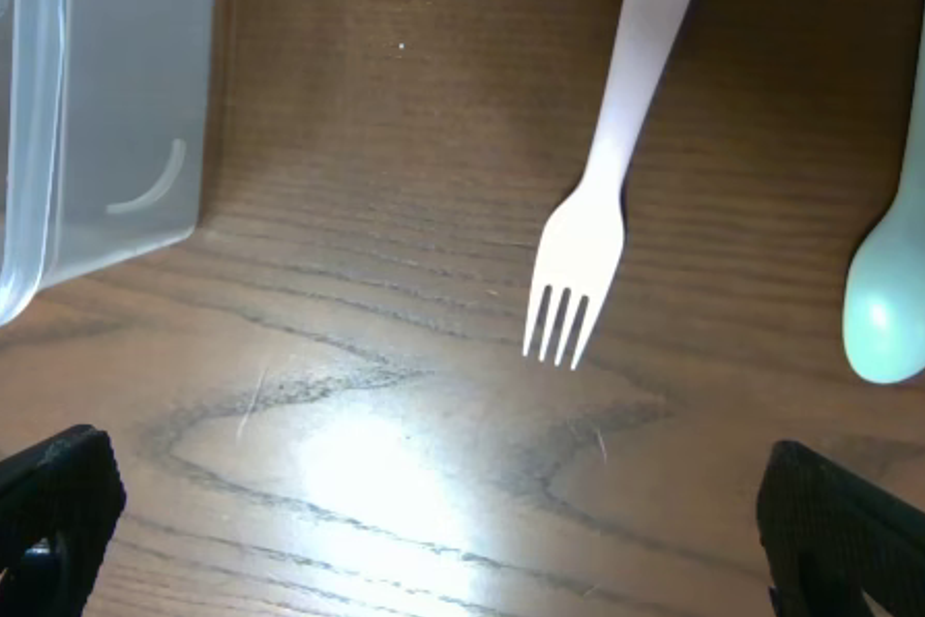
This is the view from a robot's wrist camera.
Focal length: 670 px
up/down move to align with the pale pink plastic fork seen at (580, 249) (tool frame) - Down: 2.1 centimeters
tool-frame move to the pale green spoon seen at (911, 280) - Right: 14.3 centimeters / down: 2.1 centimeters / forward: 10.5 centimeters
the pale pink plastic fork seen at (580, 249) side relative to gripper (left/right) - Right
